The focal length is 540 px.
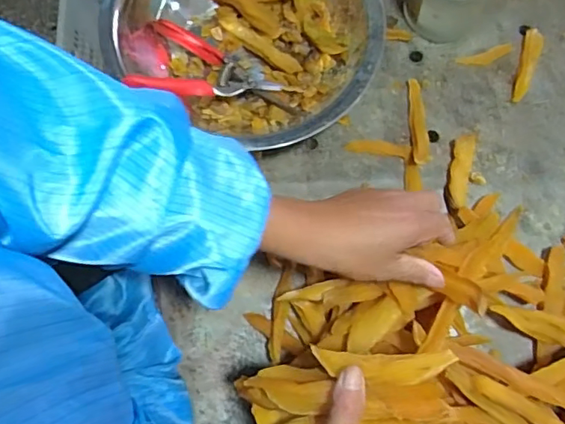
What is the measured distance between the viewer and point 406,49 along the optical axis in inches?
23.76

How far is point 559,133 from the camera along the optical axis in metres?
0.57

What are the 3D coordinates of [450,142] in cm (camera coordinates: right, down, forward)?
(17.8, -7.4, 56.7)

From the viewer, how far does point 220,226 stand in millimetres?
326

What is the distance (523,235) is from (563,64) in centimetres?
20.9

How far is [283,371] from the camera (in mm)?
403

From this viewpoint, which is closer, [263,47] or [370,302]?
[370,302]

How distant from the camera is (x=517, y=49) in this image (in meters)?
0.59

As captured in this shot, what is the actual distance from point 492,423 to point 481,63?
37.7cm

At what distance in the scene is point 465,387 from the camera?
0.43 metres

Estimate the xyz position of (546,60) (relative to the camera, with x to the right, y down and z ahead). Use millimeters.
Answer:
(294, -169, 590)

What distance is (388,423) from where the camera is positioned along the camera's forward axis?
14.38 inches

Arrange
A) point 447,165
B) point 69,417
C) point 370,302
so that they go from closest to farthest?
point 69,417 < point 370,302 < point 447,165

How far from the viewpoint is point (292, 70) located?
585mm

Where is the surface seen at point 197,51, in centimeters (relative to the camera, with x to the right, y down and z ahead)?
(-9.3, -17.6, 59.4)

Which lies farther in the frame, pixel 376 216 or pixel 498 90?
pixel 498 90

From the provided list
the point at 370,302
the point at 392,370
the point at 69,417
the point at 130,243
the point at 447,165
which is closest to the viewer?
the point at 69,417

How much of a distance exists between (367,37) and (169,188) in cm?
32.0

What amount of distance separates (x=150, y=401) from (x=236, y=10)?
0.43m

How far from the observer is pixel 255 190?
34.3cm

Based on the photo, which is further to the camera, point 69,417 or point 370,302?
point 370,302

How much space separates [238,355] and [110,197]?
0.27 meters

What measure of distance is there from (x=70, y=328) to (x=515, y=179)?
0.47 m
